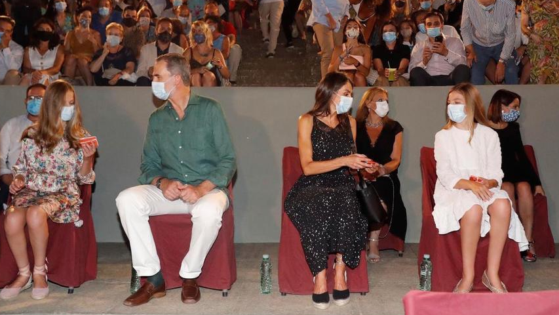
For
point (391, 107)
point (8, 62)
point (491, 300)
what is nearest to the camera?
point (491, 300)

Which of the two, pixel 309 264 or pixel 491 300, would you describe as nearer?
pixel 491 300

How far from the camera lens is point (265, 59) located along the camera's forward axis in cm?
930

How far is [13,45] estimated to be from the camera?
709 centimetres

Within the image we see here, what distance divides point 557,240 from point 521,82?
6.55ft

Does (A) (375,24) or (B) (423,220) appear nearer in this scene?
(B) (423,220)

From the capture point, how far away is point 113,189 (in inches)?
220

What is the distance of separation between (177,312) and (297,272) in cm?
75

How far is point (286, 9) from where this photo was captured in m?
9.81

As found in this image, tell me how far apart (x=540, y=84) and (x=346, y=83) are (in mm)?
2400

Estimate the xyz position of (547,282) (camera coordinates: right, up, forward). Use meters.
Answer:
(1.68, -0.78, 4.41)

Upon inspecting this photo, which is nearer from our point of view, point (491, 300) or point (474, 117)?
point (491, 300)

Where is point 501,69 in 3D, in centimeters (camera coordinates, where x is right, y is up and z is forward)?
(199, 79, 631)

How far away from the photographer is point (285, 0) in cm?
974

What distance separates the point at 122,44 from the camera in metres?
6.89

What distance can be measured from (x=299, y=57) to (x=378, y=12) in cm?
177

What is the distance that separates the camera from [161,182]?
13.9ft

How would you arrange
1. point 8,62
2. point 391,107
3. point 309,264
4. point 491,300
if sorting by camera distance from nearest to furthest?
point 491,300, point 309,264, point 391,107, point 8,62

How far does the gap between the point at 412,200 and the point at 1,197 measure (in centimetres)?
303

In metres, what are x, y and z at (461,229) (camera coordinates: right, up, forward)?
(1.06, -0.42, 4.11)

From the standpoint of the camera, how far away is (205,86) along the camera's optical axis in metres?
6.22

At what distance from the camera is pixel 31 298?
4.10 metres

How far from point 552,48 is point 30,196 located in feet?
15.1
